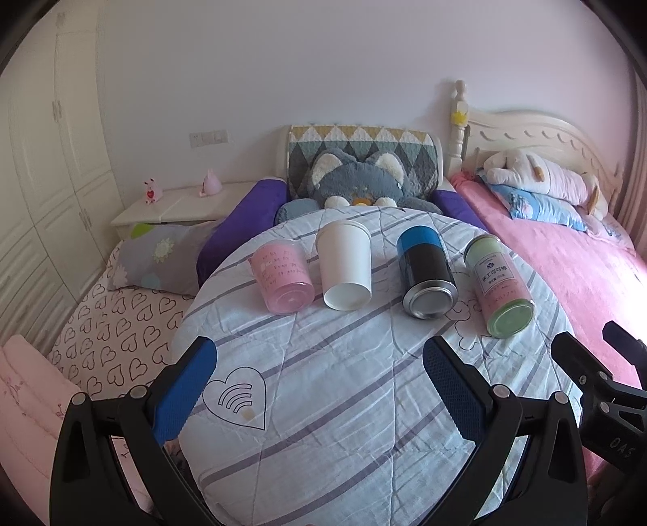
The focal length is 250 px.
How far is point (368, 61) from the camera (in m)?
0.84
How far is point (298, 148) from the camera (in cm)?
98.7
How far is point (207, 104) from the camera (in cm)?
103.0
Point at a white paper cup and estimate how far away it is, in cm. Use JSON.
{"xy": [345, 265], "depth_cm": 26.6}
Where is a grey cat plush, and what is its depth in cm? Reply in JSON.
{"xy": [358, 180], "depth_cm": 88.3}
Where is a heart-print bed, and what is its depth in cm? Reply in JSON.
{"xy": [117, 324], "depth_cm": 76.3}
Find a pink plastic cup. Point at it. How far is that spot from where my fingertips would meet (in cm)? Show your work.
Where the fingertips would meet: pixel (317, 331), depth ≈ 13.1 cm
Pink plastic cup: pixel (282, 275), depth ≈ 25.7 cm
Ahead = object depth − fingertip depth = 25.7 − 13.1 = 12.6 cm
Right of the fingertips ≈ -3.7 cm
Down from the fingertips ≈ -2.5 cm
Straight-line distance = √(ahead² + right² + down²) = √(12.6² + (-3.7)² + (-2.5)²) = 13.4 cm
